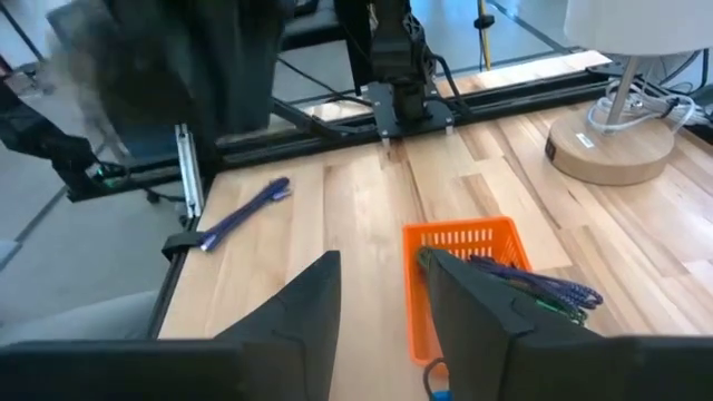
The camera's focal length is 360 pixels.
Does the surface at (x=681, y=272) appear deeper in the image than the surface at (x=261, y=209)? nope
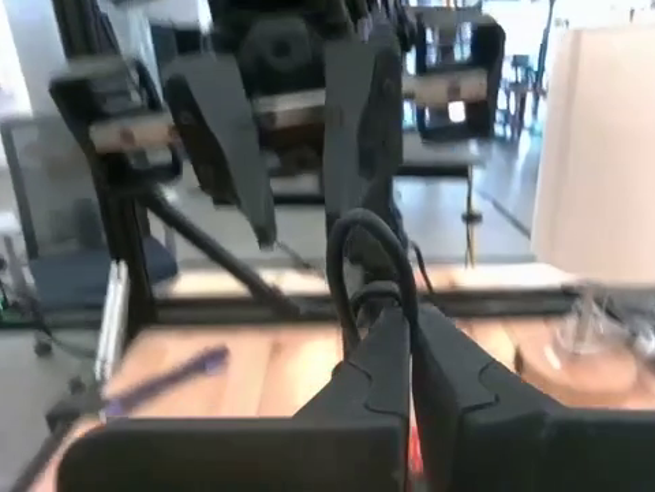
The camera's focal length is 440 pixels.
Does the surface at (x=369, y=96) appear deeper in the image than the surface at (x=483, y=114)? nope
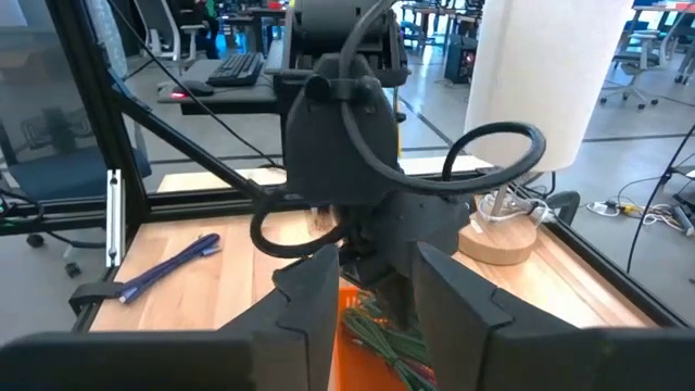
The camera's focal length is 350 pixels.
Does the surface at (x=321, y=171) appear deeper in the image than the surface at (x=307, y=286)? yep
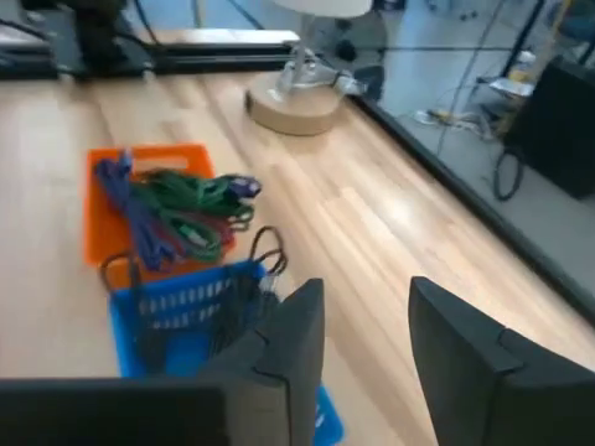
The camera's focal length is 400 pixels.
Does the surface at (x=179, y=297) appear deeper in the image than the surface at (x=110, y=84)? nope
